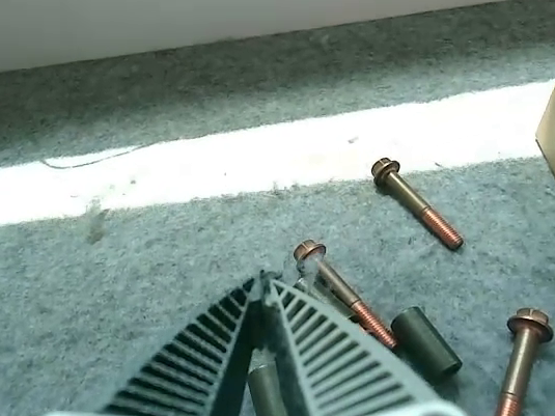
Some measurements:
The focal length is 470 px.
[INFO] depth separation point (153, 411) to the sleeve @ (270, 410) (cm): 12.2
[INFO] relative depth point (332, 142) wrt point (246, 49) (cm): -9.7
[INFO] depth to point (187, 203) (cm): 31.1
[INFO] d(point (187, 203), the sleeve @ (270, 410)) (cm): 15.2
